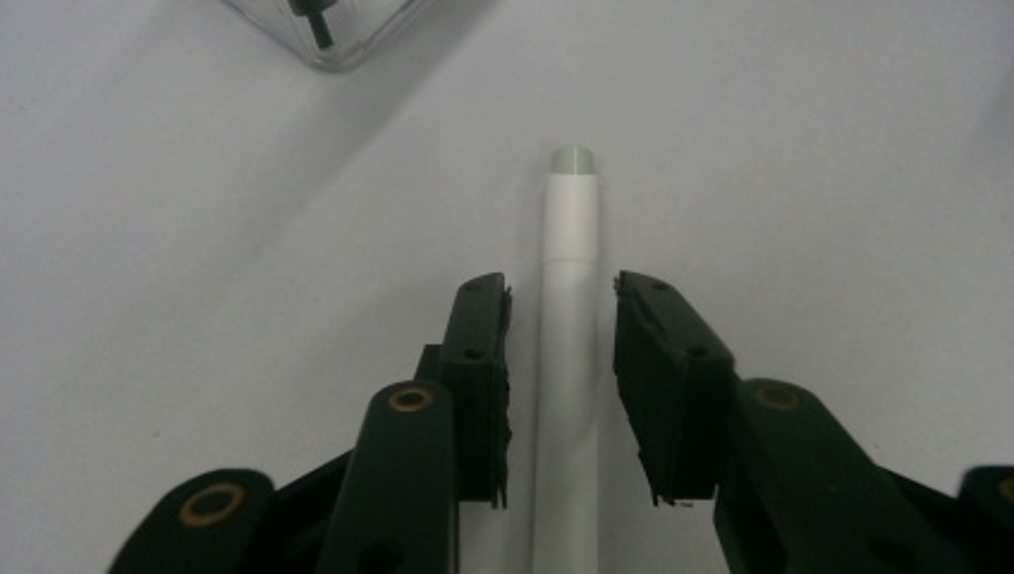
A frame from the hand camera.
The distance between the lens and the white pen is 10.1 cm.
